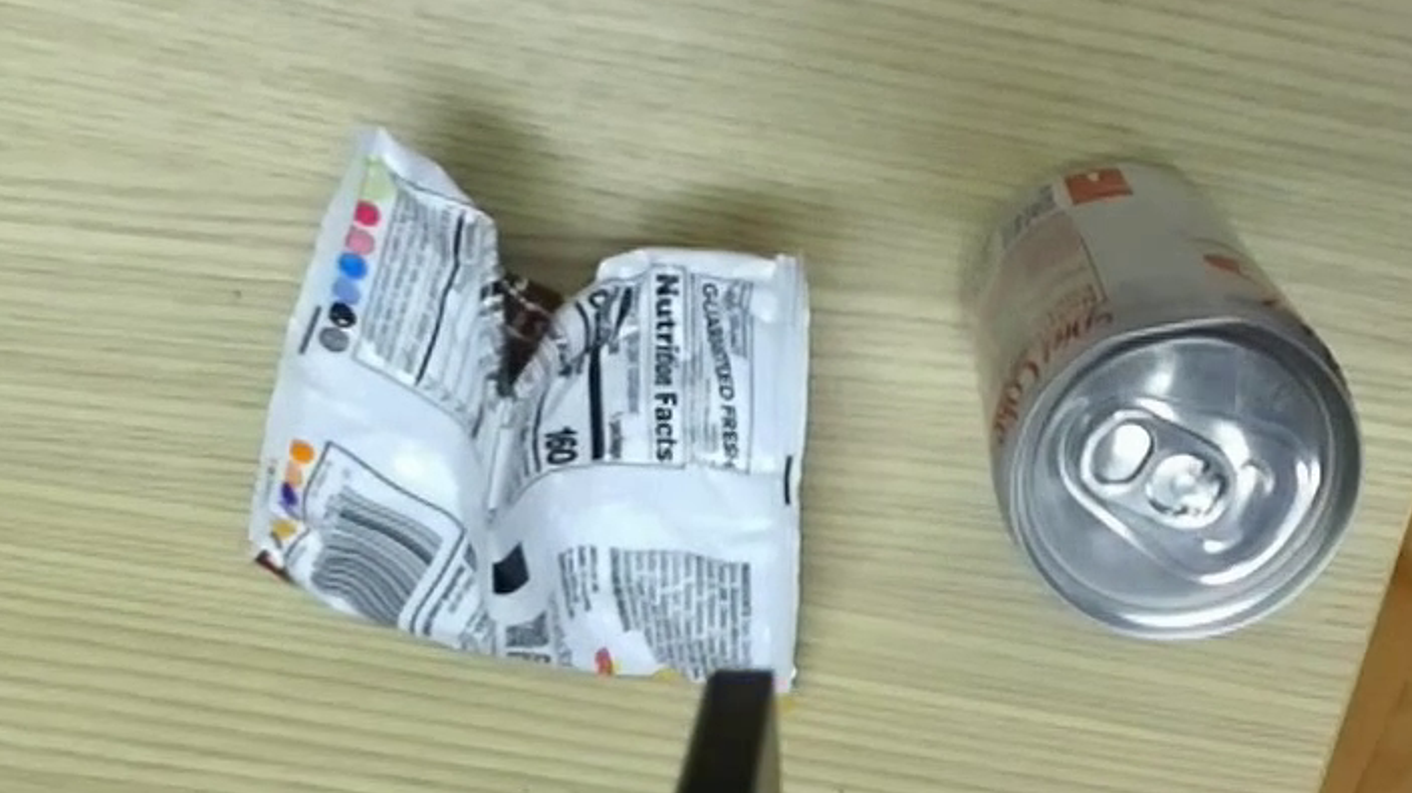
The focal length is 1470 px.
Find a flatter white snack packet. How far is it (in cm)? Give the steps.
Pixel: (531, 458)
Edges: (284, 347), (797, 508)
Apparent size = √((797 − 284)² + (508 − 347)²) = 538 px
Physical size ≈ 11.2 cm
Distance = focal length × physical size / apparent size = 1470 × 11.2 / 538 = 30.6 cm
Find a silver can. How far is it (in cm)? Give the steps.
Pixel: (1173, 418)
Edges: (1007, 519), (1281, 295)
Apparent size = √((1281 − 1007)² + (519 − 295)²) = 354 px
Physical size ≈ 5.3 cm
Distance = focal length × physical size / apparent size = 1470 × 5.3 / 354 = 22.0 cm
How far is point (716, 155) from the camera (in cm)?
30.6
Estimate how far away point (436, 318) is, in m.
0.29
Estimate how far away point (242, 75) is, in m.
0.30
